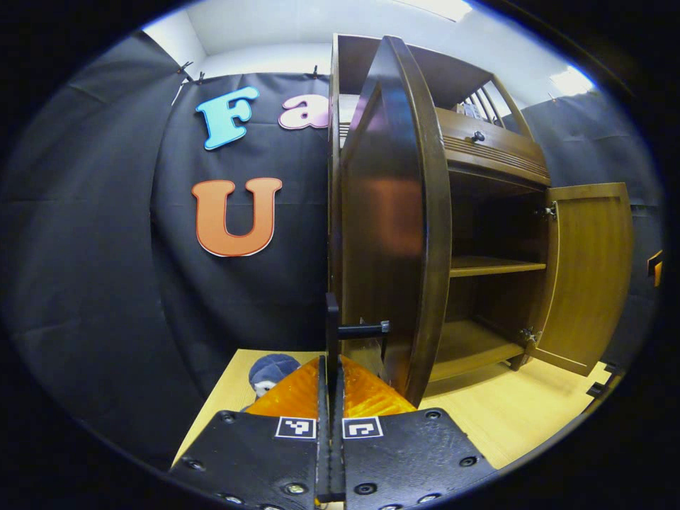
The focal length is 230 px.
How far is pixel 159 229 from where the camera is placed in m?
0.60

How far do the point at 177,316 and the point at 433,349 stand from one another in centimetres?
84.2

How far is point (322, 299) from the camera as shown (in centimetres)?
76.7

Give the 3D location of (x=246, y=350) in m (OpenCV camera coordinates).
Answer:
(-0.313, 0.367, 0.656)

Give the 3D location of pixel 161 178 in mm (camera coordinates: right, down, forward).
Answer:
(-638, -321, 584)

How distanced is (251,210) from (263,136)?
0.32 metres

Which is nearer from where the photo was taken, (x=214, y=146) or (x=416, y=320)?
(x=416, y=320)

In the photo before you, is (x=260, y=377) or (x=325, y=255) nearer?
(x=260, y=377)

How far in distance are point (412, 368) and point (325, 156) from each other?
31.04 inches

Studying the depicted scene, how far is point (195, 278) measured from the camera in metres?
0.65

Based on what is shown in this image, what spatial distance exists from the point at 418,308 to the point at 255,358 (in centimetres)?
67.3

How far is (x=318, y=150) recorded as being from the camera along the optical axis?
28.73 inches

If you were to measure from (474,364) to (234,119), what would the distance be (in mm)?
1149

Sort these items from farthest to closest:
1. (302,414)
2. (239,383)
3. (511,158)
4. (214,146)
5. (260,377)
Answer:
(214,146)
(239,383)
(511,158)
(260,377)
(302,414)

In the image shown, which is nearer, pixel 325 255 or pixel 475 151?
pixel 475 151

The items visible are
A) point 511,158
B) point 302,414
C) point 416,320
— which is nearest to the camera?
point 302,414

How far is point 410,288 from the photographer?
126 millimetres

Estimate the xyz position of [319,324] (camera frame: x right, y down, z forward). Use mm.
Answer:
(-71, 279, 771)

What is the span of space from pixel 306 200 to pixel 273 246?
206 mm

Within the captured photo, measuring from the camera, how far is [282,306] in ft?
2.41

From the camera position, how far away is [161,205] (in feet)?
1.95

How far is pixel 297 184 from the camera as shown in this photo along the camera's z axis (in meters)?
0.72

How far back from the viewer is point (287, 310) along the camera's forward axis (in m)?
0.74
